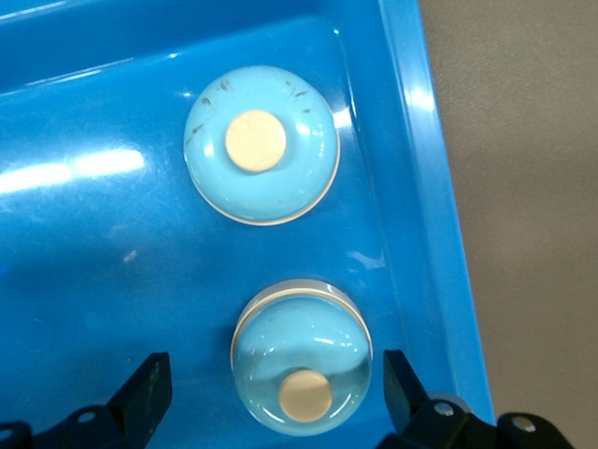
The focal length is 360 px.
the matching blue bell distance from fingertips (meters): 0.097
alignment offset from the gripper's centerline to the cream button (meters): right by 0.012, then down by 0.001
